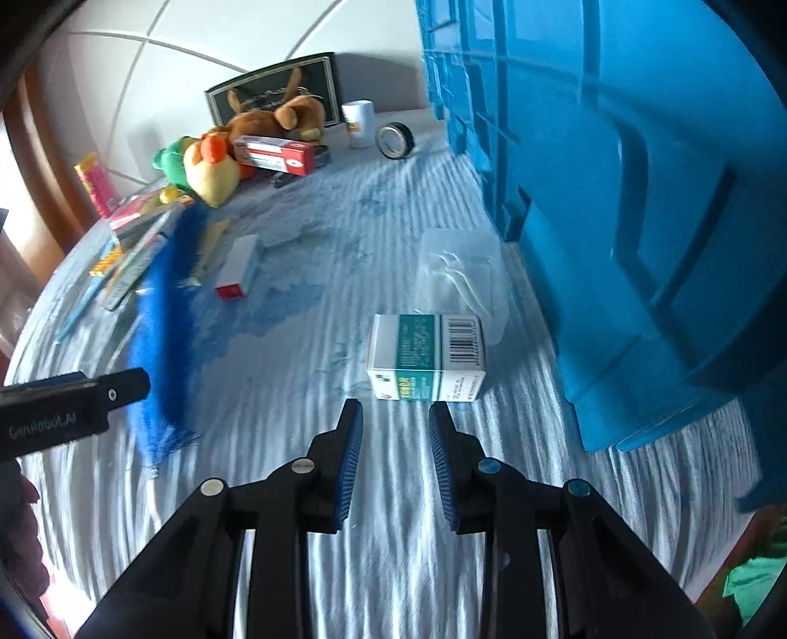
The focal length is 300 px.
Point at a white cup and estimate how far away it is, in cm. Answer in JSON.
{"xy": [359, 114], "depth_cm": 37.0}
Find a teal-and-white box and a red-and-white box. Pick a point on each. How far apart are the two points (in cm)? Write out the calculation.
Teal-and-white box: pixel (430, 358), depth ≈ 14.9 cm
Red-and-white box: pixel (288, 156), depth ≈ 32.5 cm
Difference across the image ≈ 28.4 cm
Depth difference = 32.5 − 14.9 = 17.6 cm
Straight-line distance = √(difference across the image² + depth difference²) = √(28.4² + 17.6²) = 33.4 cm
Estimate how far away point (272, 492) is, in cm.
6.5
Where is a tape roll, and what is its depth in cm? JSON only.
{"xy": [394, 140], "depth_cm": 35.2}
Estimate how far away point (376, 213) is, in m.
0.291
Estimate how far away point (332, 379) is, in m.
0.187
